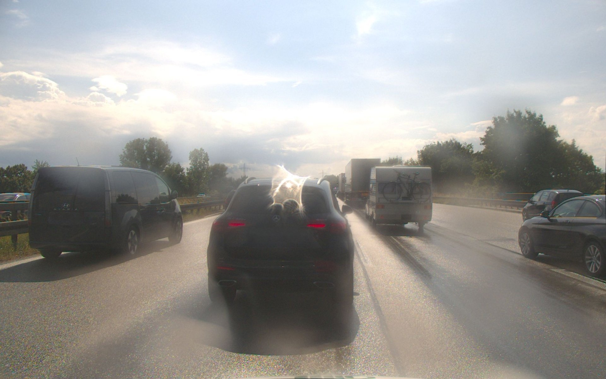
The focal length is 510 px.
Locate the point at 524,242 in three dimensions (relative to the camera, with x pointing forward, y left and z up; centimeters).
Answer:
(1233, -524, -128)

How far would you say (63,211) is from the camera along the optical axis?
9.93 m

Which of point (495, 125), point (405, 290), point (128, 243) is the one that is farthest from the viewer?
point (495, 125)

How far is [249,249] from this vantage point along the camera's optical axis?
5.90 meters

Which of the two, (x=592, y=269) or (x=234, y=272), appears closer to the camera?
(x=234, y=272)

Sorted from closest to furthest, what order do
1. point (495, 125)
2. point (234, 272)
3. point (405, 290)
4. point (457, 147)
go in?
point (234, 272)
point (405, 290)
point (495, 125)
point (457, 147)

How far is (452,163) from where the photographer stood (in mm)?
72642

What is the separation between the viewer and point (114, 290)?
7.64 meters

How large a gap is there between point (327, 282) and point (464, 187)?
69.8 meters

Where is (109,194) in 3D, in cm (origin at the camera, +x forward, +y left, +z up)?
(1018, 398, -15)

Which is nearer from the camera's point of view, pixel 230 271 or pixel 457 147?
pixel 230 271

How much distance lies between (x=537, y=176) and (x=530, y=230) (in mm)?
39467

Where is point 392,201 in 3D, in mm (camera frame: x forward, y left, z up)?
(18952, -3153, -546)

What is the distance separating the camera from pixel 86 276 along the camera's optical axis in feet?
31.0

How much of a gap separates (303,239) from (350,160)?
38.6m

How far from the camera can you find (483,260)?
36.5ft

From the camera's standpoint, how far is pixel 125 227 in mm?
10684

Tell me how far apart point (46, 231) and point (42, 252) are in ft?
1.24

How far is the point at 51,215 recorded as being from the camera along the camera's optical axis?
33.1 feet

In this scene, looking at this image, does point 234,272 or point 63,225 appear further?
point 63,225

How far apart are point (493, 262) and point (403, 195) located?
861cm

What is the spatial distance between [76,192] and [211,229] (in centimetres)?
538

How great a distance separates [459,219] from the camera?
26.0 meters
